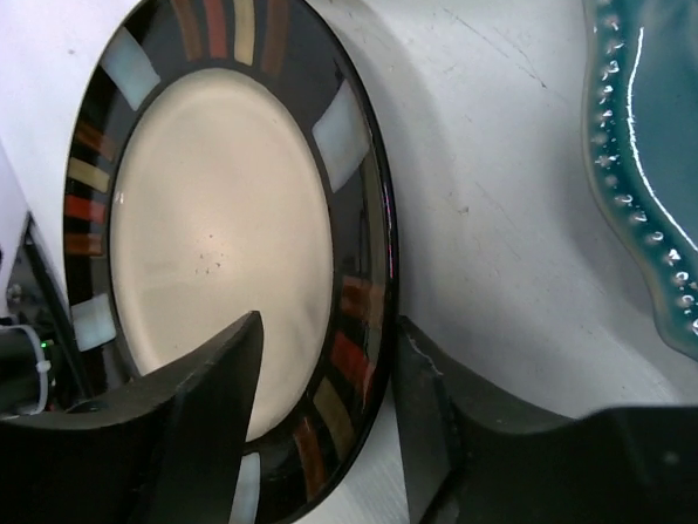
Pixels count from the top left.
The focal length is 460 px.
Are the camera and pixel (437, 371) separated by more than 5 centimetres? yep
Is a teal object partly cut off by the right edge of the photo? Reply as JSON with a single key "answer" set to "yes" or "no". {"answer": "yes"}
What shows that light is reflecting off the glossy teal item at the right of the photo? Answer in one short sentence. Bright white highlights appear along its edge.
Find the distance between pixel (197, 6) and the camera. A rough figure will do. Tell me briefly. The distance from the camera to pixel (197, 6) is 18 centimetres.
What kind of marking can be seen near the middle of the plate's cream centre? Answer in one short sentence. There is a small cluster of dark specks.
